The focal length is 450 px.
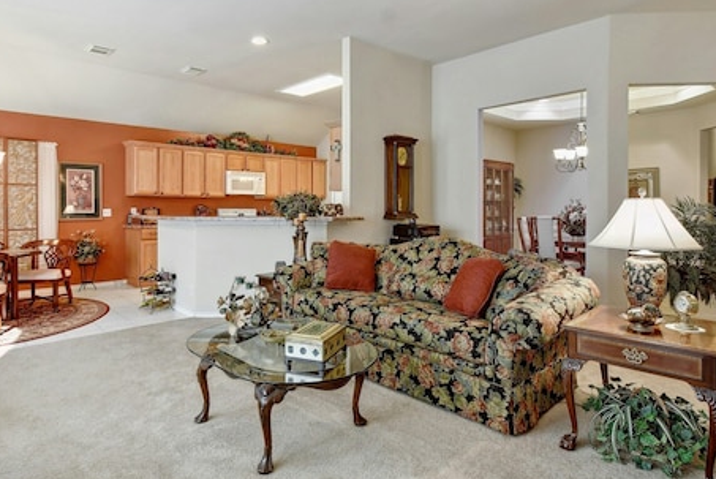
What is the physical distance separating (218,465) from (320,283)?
1808mm

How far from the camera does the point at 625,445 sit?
7.53ft

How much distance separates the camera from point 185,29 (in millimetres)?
4478

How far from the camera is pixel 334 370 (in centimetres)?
213

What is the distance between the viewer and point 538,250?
7567mm

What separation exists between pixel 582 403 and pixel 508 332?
800 millimetres

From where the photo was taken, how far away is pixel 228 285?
16.3ft

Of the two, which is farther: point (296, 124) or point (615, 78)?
point (296, 124)

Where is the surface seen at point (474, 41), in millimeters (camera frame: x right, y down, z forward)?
(1316, -2246, 4994)

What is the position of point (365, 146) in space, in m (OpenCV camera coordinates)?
(0.08, -1.07, 5.05)

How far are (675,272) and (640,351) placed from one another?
2.35 meters

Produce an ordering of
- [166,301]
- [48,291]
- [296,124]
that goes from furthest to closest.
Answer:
[296,124], [48,291], [166,301]

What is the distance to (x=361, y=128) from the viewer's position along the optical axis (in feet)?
16.3

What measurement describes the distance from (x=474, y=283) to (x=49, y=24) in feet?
15.7

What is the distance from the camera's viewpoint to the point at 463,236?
5.80 metres

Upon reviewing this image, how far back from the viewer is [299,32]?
4.62m

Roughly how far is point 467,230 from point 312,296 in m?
2.87

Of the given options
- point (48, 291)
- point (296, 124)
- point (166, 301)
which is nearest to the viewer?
point (166, 301)

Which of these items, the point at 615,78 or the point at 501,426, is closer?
the point at 501,426

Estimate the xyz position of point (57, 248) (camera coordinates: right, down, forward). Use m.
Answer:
(-3.61, 0.10, 5.26)

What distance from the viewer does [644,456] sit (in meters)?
2.23

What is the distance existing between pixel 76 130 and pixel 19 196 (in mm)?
1205

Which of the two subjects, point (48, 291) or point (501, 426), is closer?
point (501, 426)
